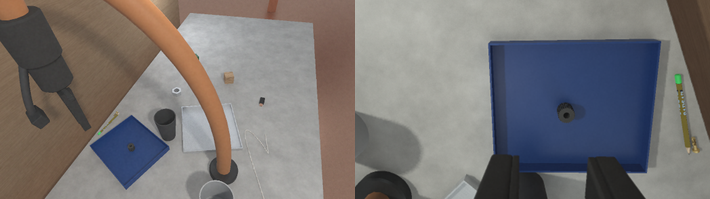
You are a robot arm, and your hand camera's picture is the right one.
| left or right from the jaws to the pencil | right |
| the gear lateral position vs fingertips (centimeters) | right: 4.4 |
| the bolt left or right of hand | right |
